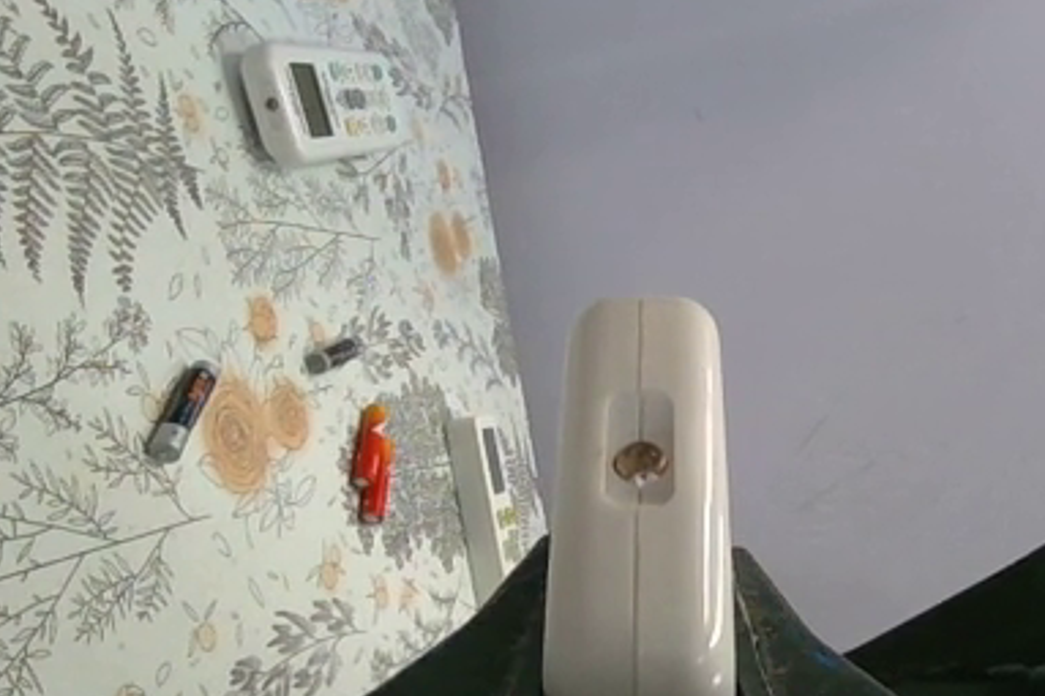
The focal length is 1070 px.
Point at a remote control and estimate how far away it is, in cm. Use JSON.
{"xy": [326, 102], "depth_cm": 46.4}
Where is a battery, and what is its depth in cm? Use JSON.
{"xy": [197, 380], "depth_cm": 35.8}
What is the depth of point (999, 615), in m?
0.188
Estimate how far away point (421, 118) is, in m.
0.646
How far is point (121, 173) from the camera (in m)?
0.349
